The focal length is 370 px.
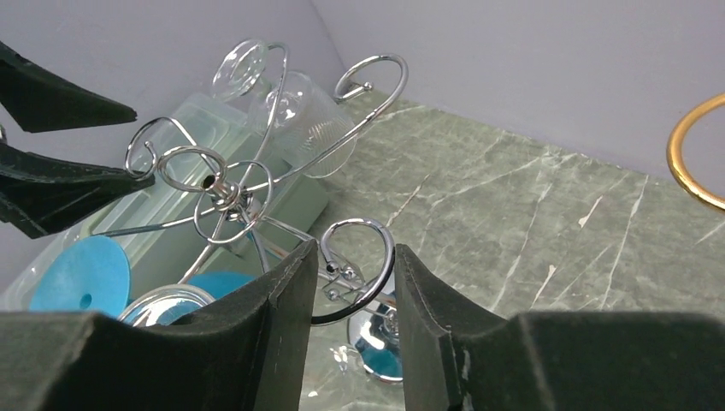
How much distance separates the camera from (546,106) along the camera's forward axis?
478mm

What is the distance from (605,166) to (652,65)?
15.2cm

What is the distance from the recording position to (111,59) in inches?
19.82

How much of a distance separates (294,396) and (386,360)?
37.1cm

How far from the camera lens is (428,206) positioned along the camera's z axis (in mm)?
549

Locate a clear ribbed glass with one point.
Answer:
(312, 120)

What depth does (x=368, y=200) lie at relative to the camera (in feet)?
1.97

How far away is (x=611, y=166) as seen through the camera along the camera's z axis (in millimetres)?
470

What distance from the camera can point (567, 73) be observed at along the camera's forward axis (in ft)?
1.38

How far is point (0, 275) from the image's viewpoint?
508mm

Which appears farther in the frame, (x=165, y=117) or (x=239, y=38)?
(x=239, y=38)

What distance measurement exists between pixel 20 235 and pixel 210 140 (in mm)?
301

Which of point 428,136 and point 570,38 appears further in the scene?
point 428,136

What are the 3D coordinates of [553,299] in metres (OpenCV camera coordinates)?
(0.210, 0.108, 0.420)

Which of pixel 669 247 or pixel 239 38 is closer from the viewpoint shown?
pixel 669 247

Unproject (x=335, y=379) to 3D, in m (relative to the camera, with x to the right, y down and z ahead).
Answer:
(-0.043, 0.225, 0.473)

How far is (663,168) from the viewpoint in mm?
429

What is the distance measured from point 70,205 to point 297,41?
52.4 cm
